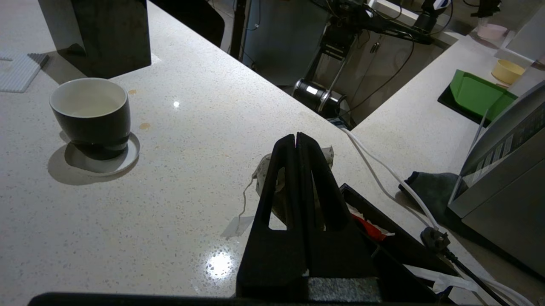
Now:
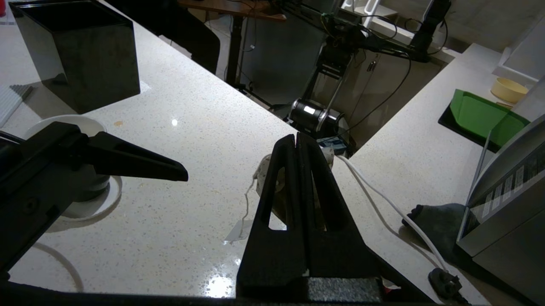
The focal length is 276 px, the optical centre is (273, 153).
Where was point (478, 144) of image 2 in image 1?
[474, 121]
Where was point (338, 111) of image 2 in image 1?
[340, 93]
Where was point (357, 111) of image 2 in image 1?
[358, 92]
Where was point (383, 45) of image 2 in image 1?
[387, 25]
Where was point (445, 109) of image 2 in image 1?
[445, 88]
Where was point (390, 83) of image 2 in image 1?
[392, 64]
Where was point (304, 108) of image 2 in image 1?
[306, 88]
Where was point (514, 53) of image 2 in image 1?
[517, 36]
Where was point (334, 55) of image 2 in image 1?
[338, 35]
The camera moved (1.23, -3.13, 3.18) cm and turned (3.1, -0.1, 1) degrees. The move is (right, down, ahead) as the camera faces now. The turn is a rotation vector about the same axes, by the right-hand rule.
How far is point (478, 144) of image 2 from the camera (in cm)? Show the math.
Same point in image 1: (474, 121)
Lens distortion: small
Without the rotation = (474, 121) rotated by (-3.1, 0.1, -1) degrees = (473, 133)
Parallax in y = 133 − 144 = -11 px
Pixels from centre = 133 − 153 = -20 px
Depth = (focal length × move down − pixels from centre × move ahead) / parallax = (276 × (-3.13) − (-20) × 3.18) / (-11) = (-863.88 − (-63.6)) / (-11) = -800.28 / (-11) = 72.8 cm
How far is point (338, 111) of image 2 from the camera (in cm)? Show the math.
Same point in image 1: (340, 93)
Lens distortion: small
Without the rotation = (340, 93) rotated by (-3.1, 0.1, -1) degrees = (339, 107)
Parallax in y = 107 − 111 = -4 px, too small to triangulate
Depth by eye ≈ 174.5 cm
